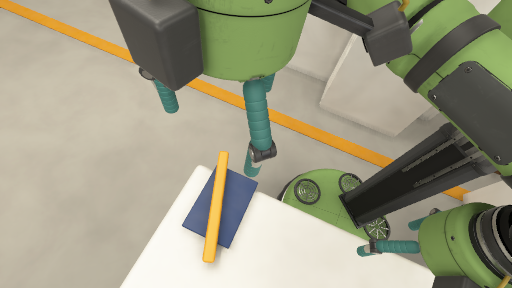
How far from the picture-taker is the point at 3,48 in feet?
5.59

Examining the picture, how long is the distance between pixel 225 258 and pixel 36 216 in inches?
52.82

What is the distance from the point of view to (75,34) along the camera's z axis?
6.090ft

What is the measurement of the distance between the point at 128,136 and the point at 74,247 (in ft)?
2.14

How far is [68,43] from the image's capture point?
180.8cm

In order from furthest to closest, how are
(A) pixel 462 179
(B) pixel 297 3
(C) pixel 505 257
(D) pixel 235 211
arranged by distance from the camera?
(A) pixel 462 179, (D) pixel 235 211, (C) pixel 505 257, (B) pixel 297 3

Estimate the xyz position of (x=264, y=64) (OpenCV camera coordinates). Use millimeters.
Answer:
(5, -43, 124)

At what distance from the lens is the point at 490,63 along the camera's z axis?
0.521ft

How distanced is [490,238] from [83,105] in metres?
1.93

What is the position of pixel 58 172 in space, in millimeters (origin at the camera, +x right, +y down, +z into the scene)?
(-1110, 160, 1303)

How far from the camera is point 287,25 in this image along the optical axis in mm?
111

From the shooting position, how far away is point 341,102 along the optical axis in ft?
5.46

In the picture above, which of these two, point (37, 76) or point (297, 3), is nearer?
point (297, 3)

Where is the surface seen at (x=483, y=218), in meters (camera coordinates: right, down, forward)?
(0.203, 0.067, 0.207)

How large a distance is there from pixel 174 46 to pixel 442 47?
19.2 centimetres

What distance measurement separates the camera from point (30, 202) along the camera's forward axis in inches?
47.59

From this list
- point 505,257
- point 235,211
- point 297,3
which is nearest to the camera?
point 297,3

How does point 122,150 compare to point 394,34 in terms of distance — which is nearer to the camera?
point 394,34

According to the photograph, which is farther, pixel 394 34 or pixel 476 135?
pixel 476 135

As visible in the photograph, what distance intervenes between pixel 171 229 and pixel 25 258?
122.5 cm

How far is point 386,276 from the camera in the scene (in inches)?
15.78

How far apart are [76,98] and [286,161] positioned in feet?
4.83

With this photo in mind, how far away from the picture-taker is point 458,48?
16.7 centimetres
